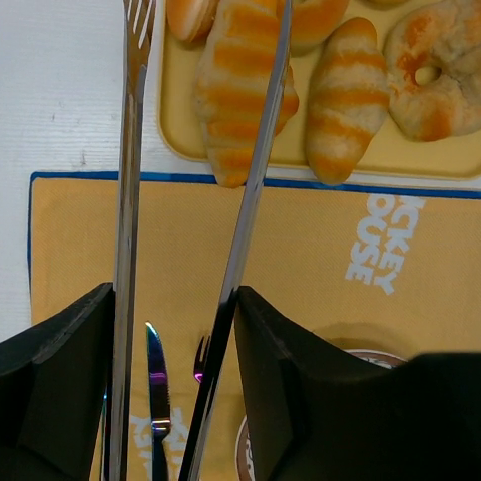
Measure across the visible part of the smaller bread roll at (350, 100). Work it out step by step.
Real size: about 6.2 cm
Opposite edges: (307, 96), (388, 105)
Size in pixels = sqrt((388 - 307)^2 + (105 - 96)^2) = 81 px
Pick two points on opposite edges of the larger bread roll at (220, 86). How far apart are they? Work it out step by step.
Real size: about 4.9 cm
Opposite edges: (196, 81), (265, 97)
Size in pixels = sqrt((265 - 196)^2 + (97 - 81)^2) = 71 px
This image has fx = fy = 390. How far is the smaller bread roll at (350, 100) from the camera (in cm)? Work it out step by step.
Depth = focal length * real size / size in pixels = 390 * 6.2 / 81 = 29.9 cm
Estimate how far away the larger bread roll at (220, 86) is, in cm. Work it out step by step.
Depth = focal length * real size / size in pixels = 390 * 4.9 / 71 = 26.9 cm
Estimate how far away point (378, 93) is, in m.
0.30
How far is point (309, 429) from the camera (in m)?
0.06
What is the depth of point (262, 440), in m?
0.10
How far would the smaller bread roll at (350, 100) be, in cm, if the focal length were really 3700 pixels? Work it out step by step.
Depth = focal length * real size / size in pixels = 3700 * 6.2 / 81 = 283.2 cm
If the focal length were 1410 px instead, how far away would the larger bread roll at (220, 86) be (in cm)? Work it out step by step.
Depth = focal length * real size / size in pixels = 1410 * 4.9 / 71 = 97.3 cm
